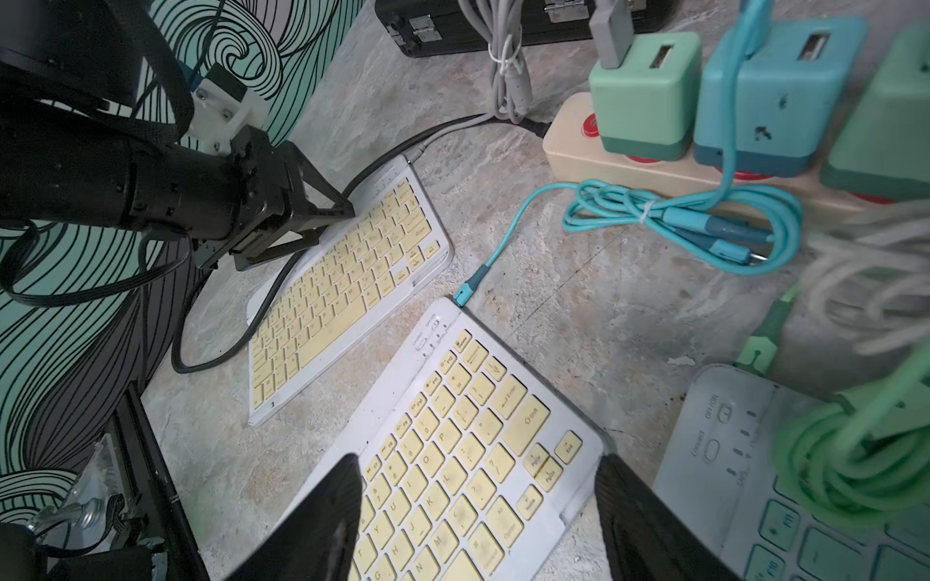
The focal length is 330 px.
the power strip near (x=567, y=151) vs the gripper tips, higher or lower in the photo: Higher
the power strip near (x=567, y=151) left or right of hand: Right
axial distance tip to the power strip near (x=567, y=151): 15.8 centimeters
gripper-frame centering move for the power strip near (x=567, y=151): 5.8 centimeters to the right, 6.7 centimeters up
